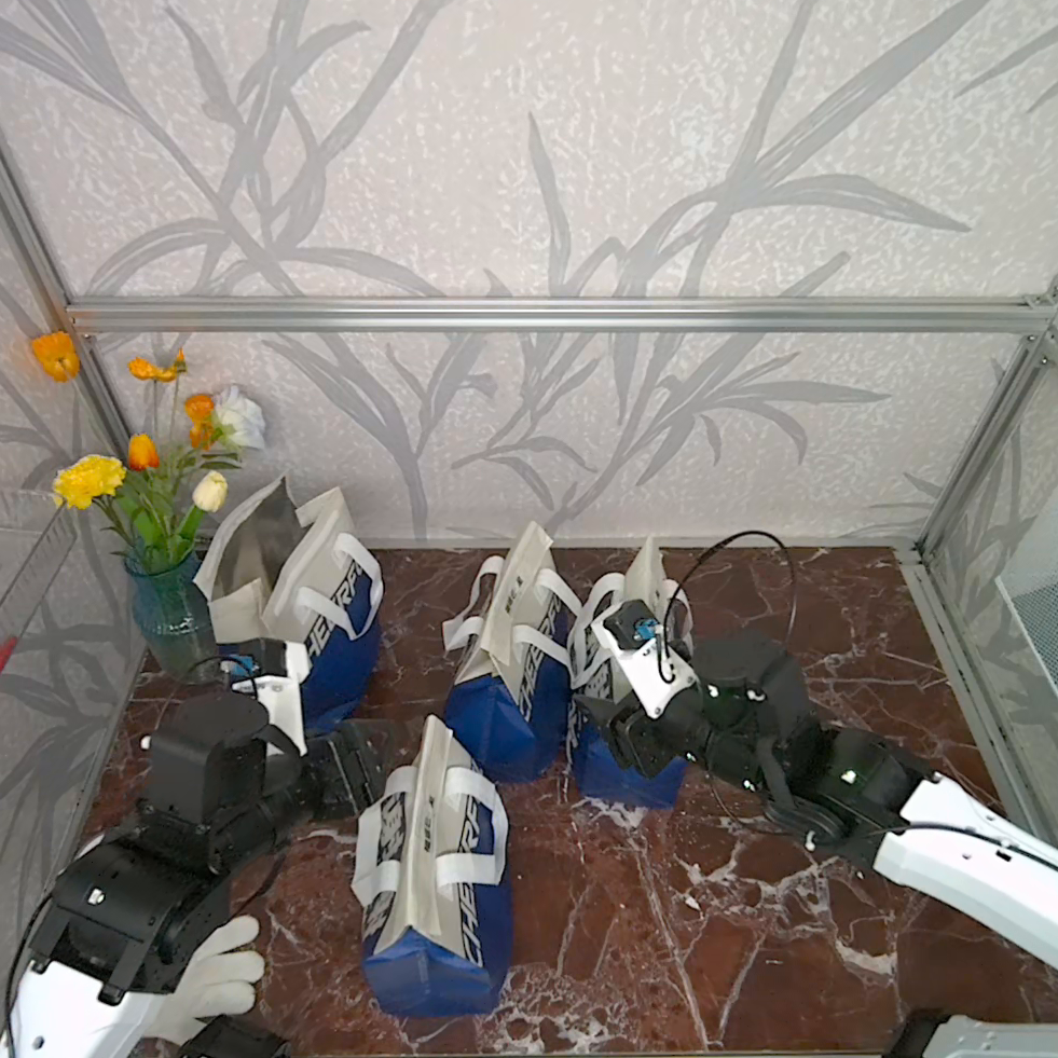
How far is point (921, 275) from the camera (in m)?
0.955
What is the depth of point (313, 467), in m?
1.165
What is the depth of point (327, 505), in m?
0.907
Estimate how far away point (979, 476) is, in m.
1.132
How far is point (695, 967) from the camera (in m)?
0.839
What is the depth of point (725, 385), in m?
1.070
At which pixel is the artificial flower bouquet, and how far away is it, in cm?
(154, 499), 93.2 cm
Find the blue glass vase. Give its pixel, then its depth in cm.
(172, 610), 98.9 cm
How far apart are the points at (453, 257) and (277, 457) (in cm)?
40.3
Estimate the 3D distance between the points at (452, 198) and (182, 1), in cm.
30.0
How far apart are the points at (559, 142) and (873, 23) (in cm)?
31.5
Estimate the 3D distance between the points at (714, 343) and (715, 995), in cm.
77.2
